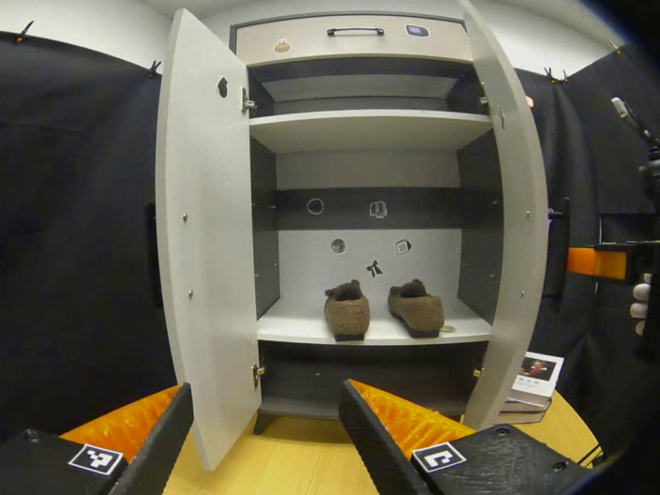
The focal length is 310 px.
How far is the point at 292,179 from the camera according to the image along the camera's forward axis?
816mm

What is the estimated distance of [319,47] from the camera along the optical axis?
19.00 inches

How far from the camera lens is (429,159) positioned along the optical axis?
79.1 cm

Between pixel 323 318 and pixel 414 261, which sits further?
pixel 414 261

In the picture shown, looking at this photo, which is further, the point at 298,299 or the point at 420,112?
the point at 298,299

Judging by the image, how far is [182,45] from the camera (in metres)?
0.269

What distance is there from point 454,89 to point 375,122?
0.299 m

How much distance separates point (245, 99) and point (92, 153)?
674mm

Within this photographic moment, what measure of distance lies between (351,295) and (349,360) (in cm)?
27.8

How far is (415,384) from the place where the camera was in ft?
2.042

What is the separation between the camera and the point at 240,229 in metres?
0.486

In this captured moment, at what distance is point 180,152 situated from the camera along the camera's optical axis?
29.8 cm

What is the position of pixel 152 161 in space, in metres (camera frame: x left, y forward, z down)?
(0.687, 0.992, -0.401)

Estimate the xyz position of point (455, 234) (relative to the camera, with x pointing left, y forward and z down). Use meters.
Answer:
(-0.359, 0.802, -0.042)

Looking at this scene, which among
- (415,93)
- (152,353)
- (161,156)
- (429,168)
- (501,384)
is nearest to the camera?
(161,156)

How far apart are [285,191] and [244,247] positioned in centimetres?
36.6

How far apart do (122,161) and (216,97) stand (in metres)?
0.754

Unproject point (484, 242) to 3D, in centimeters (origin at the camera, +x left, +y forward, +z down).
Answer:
(-34.7, 60.8, -1.6)

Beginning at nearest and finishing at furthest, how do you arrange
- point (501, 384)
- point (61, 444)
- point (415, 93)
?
point (61, 444) < point (501, 384) < point (415, 93)

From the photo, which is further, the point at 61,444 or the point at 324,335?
the point at 324,335

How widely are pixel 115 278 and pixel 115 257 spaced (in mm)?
90

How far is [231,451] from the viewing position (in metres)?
0.496

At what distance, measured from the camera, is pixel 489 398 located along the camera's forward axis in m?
0.433
